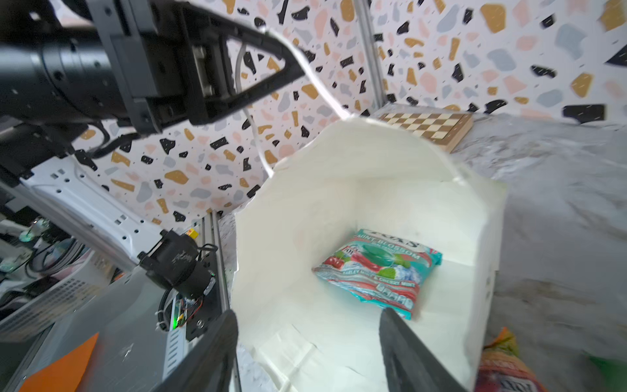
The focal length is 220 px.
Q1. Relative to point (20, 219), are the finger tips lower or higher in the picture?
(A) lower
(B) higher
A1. A

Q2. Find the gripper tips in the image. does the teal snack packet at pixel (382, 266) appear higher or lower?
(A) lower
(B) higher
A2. B

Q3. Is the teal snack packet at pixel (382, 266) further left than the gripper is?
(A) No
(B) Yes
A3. A

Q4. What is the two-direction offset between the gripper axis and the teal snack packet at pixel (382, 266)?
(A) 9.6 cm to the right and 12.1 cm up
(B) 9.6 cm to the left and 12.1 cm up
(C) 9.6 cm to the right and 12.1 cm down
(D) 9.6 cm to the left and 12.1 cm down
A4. C

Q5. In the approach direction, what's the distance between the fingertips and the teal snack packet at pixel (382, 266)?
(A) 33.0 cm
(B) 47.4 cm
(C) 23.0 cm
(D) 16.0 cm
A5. D

